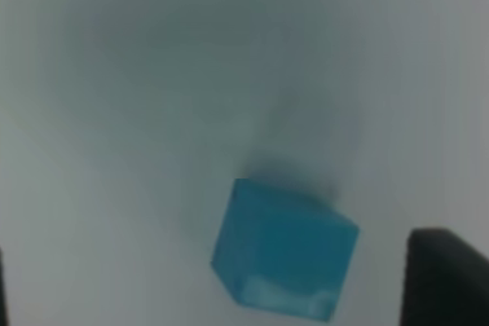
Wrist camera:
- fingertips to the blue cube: 17.8 cm
